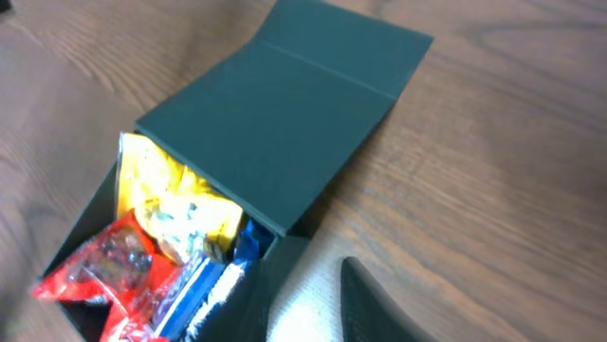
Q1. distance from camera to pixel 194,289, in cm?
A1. 24.5cm

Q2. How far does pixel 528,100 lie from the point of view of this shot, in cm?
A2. 27.7cm

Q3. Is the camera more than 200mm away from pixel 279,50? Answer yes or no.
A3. yes

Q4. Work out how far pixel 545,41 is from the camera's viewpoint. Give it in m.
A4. 0.285m

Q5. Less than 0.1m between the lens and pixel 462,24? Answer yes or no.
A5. no

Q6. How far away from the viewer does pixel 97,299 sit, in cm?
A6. 30.1cm

